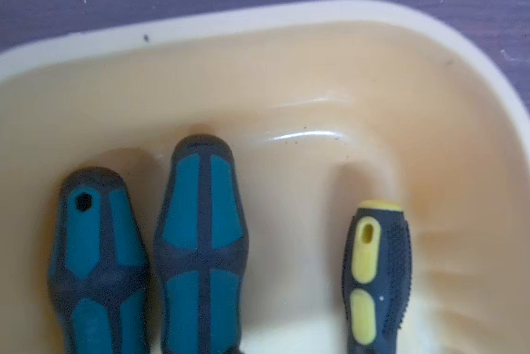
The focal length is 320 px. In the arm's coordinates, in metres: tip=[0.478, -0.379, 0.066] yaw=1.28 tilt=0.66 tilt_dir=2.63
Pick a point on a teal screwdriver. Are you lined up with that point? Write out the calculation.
Teal screwdriver: pixel (99, 262)
Spot straight below the gripper: (282, 324)
Error right in the picture: about -0.061 m
Error up in the picture: about 0.025 m
Picture right, in the arm's axes = (cos(yaw), sin(yaw)) = (cos(1.28), sin(1.28)) = (0.287, 0.958)
Picture up, in the arm's axes = (-sin(yaw), cos(yaw)) = (-0.958, 0.287)
Move = error right * picture right + error up * picture up = -0.061 * (0.287, 0.958) + 0.025 * (-0.958, 0.287) = (-0.041, -0.051) m
Goal = tip + move = (0.478, -0.379) + (-0.041, -0.051) = (0.437, -0.430) m
Distance to move = sqrt((-0.041)^2 + (-0.051)^2) = 0.065 m
Lined up (within 0.02 m)? 0.065 >= 0.02, so no
